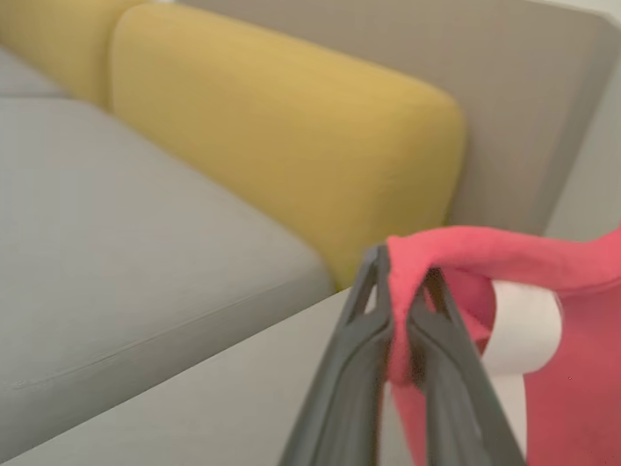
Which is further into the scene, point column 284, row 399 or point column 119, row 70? point column 119, row 70
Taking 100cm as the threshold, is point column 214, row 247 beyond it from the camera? no
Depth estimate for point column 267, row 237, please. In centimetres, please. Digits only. 85.1
